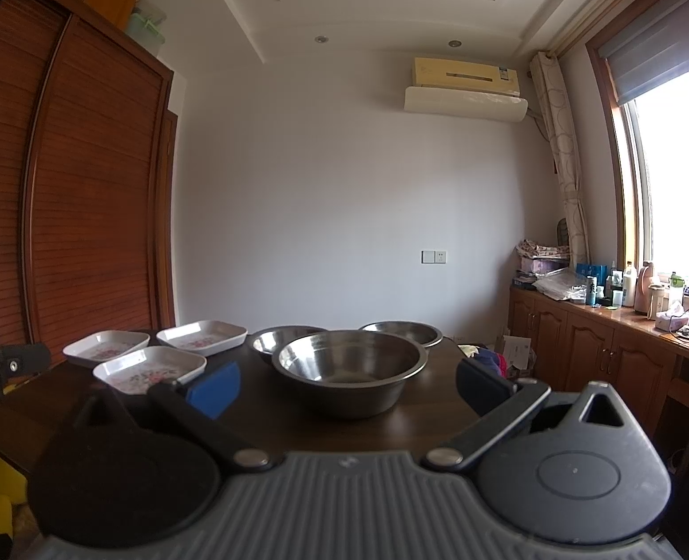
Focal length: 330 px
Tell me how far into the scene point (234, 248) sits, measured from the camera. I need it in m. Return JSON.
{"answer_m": 2.21}
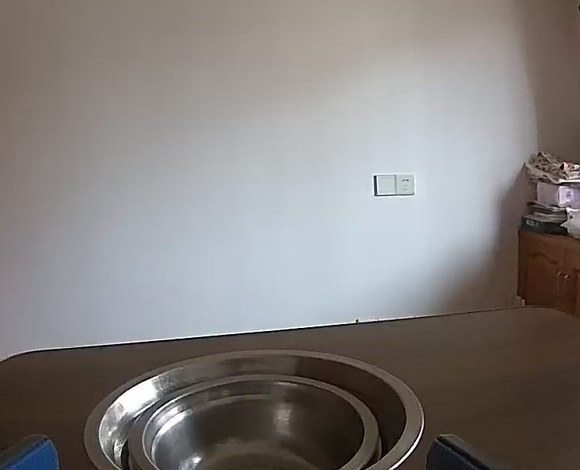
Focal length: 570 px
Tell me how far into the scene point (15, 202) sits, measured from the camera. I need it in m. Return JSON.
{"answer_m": 2.09}
